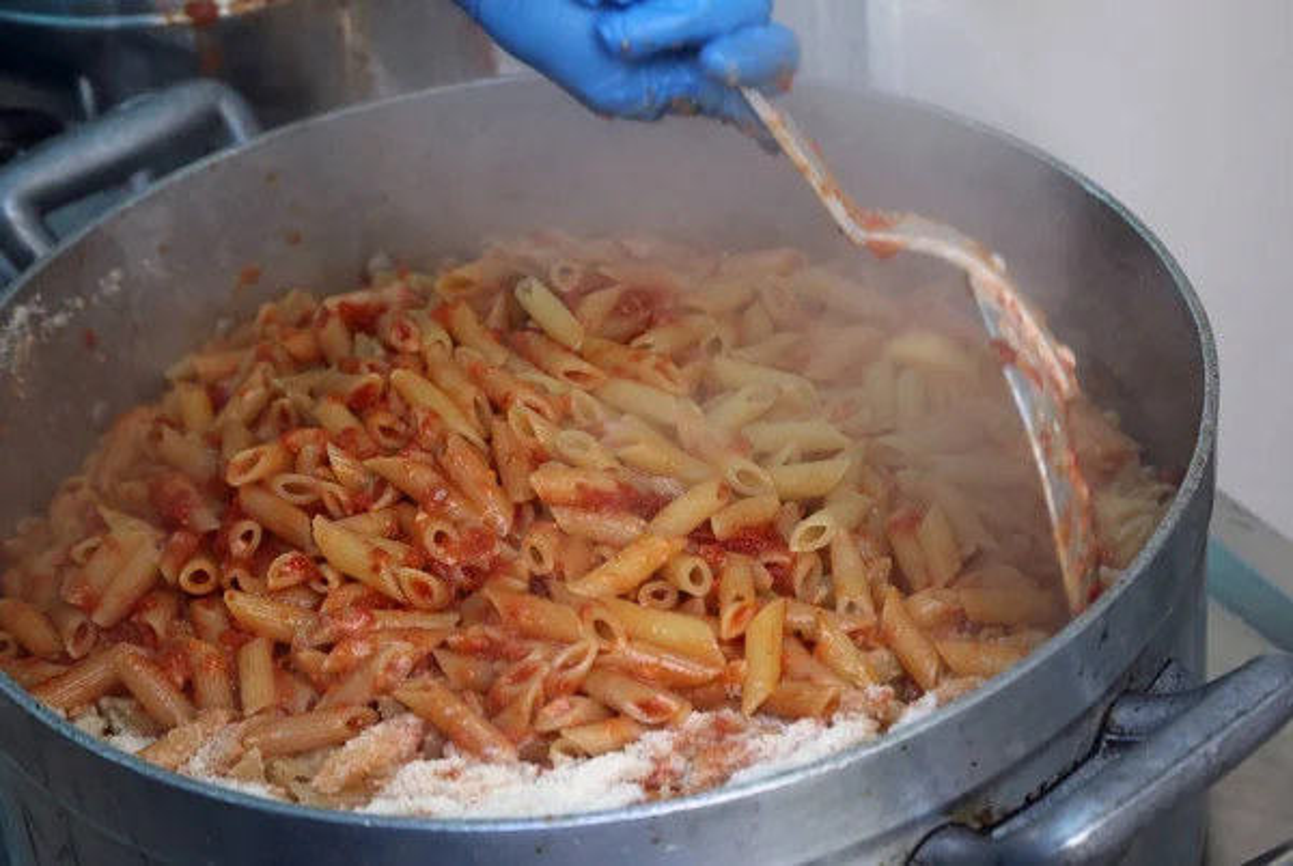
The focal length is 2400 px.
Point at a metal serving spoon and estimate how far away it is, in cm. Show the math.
Position in the image: (1005, 330)
Edges: (746, 89), (1100, 584)
Size in the image = √((1100 − 746)² + (584 − 89)²) = 609 px
Physical size ≈ 25.0 cm
Distance from the camera = focal length × physical size ÷ size in the image = 2400 × 25.0 ÷ 609 = 98.5 cm
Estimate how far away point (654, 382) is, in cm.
113.0
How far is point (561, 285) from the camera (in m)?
1.210
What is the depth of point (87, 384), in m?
1.162
